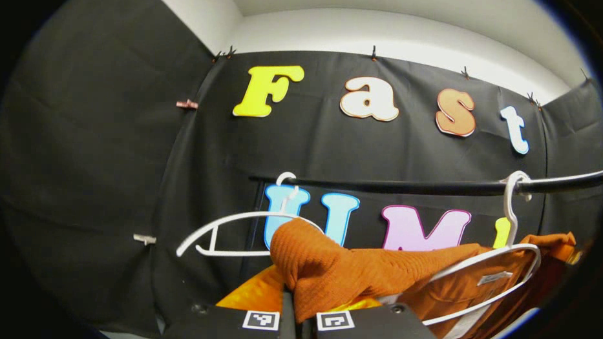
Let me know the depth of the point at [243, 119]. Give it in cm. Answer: 86.1
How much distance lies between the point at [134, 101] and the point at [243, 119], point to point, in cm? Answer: 53.8
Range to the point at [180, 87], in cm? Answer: 88.1
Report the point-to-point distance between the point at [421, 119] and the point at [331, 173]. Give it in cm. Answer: 44.8
